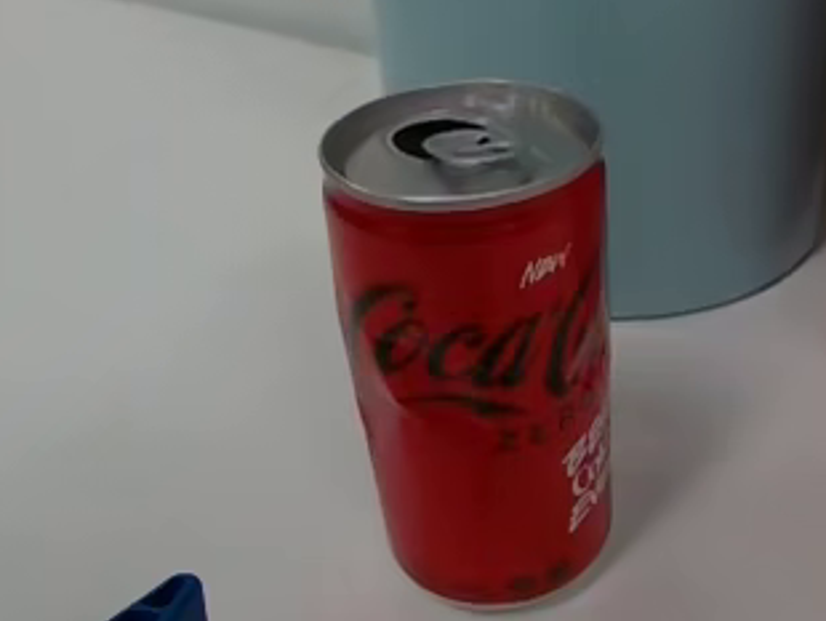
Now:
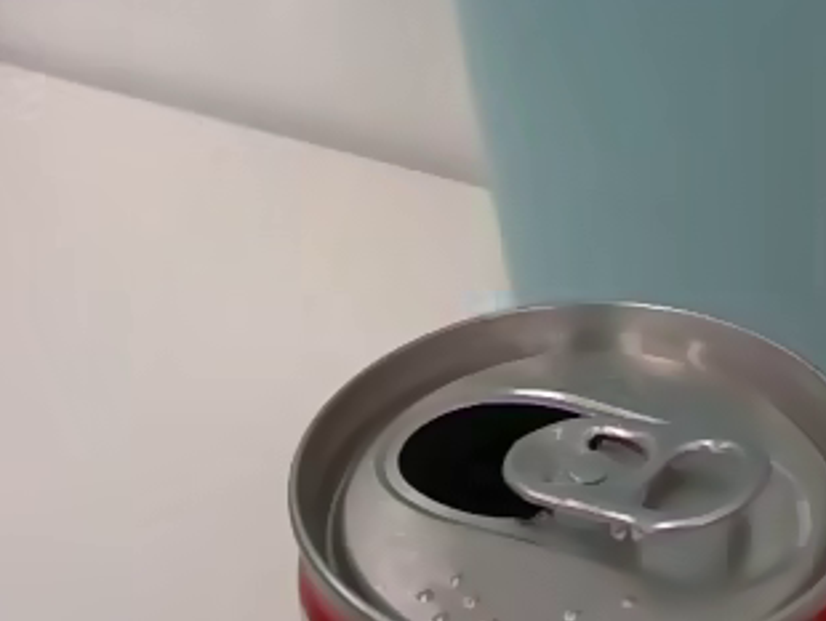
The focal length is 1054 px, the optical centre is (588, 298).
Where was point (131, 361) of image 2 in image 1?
[61, 163]
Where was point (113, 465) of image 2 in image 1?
[48, 229]
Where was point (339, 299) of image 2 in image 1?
[243, 125]
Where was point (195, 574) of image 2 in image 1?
[120, 292]
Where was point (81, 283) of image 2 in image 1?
[12, 112]
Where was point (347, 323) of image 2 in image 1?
[250, 140]
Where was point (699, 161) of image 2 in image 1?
out of view
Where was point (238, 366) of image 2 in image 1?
[155, 167]
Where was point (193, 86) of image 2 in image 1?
out of view
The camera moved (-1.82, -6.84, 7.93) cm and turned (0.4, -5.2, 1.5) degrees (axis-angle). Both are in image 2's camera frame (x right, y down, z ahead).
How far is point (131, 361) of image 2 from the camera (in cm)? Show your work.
Match in image 1: (61, 163)
Lens distortion: small
Without the rotation = (61, 163) rotated by (-0.4, 5.2, -1.5) degrees = (173, 188)
Parallax in y = 188 - 361 = -173 px
Pixels from centre = 188 - 298 = -110 px
Depth = (focal length * move down - pixels from centre * move ahead) / parallax = (1054 * (-6.84) - (-110) * 7.93) / (-173) = (-7209.36 - (-872.3)) / (-173) = -6337.06 / (-173) = 36.6 cm
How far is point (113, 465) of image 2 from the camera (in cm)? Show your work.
Match in image 1: (48, 229)
Lens distortion: small
Without the rotation = (48, 229) rotated by (-0.4, 5.2, -1.5) degrees = (162, 251)
Parallax in y = 251 - 465 = -214 px
Pixels from centre = 251 - 298 = -47 px
Depth = (focal length * move down - pixels from centre * move ahead) / parallax = (1054 * (-6.84) - (-47) * 7.93) / (-214) = (-7209.36 - (-372.71)) / (-214) = -6836.65 / (-214) = 31.9 cm
